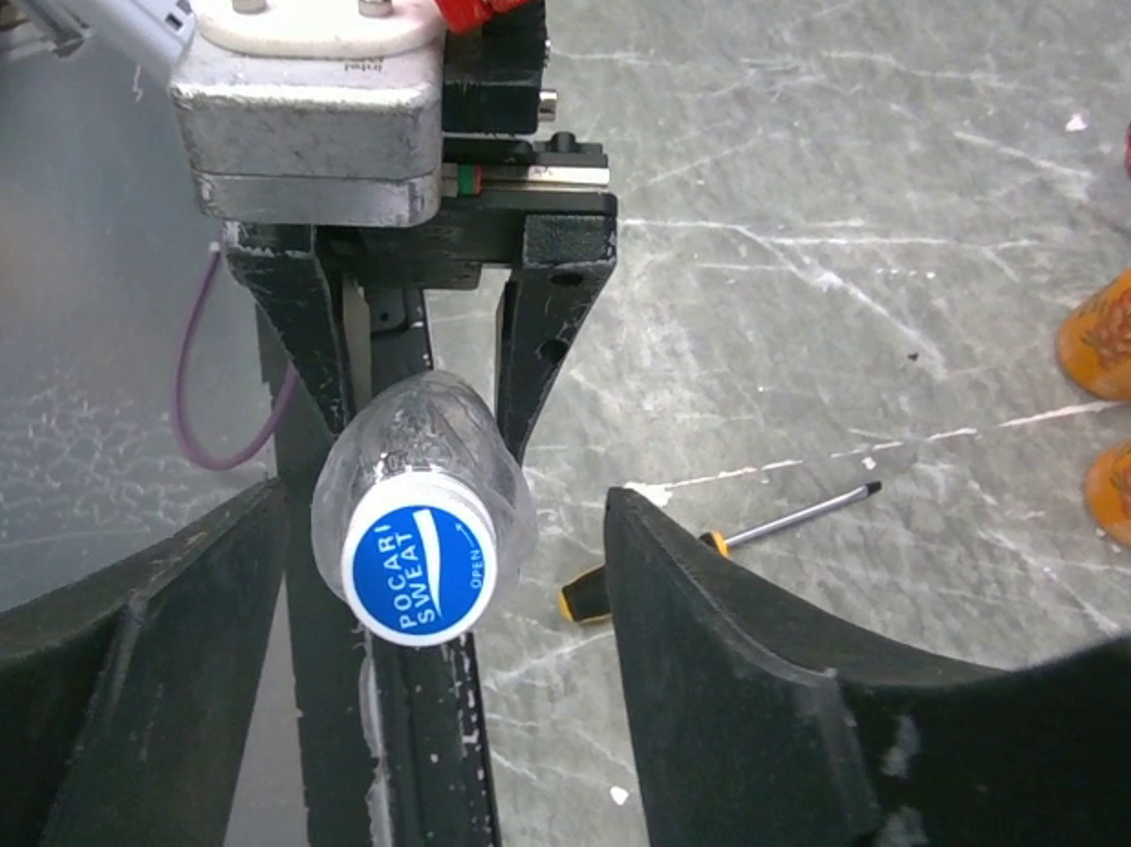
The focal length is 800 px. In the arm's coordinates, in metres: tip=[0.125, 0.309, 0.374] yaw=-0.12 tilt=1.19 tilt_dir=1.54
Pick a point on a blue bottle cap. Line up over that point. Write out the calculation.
Blue bottle cap: pixel (416, 564)
Going straight down, the gripper lands at: (441, 503)
Offset right in the image: about -0.004 m
Offset up in the image: about -0.012 m
Image right, in the arm's axes = (cos(yaw), sin(yaw)) = (cos(-0.12), sin(-0.12)) = (0.993, -0.120)
Image up, in the arm's axes = (-sin(yaw), cos(yaw)) = (0.120, 0.993)
Move = offset right * image right + offset up * image up = -0.004 * (0.993, -0.120) + (-0.012) * (0.120, 0.993) = (-0.005, -0.011) m
Target = tip + move = (0.125, 0.309) + (-0.005, -0.011) = (0.120, 0.298) m
Distance to move = sqrt((-0.005)^2 + (-0.011)^2) = 0.012 m
Lined up before moving (within 0.02 m)? 0.012 < 0.02, so yes
